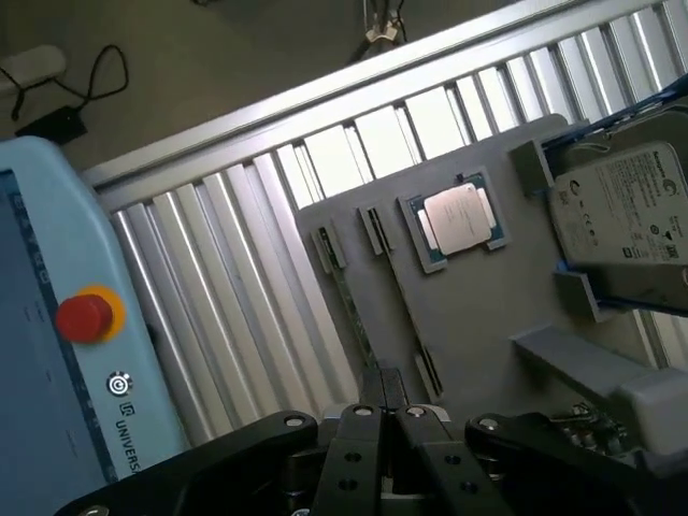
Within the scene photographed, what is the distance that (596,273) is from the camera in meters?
0.27

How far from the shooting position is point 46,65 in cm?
113.6

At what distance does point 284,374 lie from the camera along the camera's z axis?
12.53 inches

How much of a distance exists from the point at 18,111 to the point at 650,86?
1.43m

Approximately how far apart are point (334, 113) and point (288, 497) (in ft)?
0.88

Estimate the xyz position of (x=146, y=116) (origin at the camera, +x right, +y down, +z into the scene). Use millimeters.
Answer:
(-537, -400, 1149)

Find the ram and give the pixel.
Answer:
(348,312)

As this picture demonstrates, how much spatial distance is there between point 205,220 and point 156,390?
12.4 cm

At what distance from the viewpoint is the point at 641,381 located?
181 millimetres

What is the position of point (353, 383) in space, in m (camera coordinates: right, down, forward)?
(0.008, 0.090, 0.317)

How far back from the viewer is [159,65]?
1141mm

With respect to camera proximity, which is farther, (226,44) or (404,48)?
(226,44)

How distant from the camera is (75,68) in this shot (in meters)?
1.15

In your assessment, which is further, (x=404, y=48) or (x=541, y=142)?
(x=404, y=48)

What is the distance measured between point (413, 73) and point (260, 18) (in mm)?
1007

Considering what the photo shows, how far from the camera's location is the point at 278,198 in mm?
313

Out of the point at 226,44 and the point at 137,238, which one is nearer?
the point at 137,238

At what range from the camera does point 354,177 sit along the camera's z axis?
0.31 m
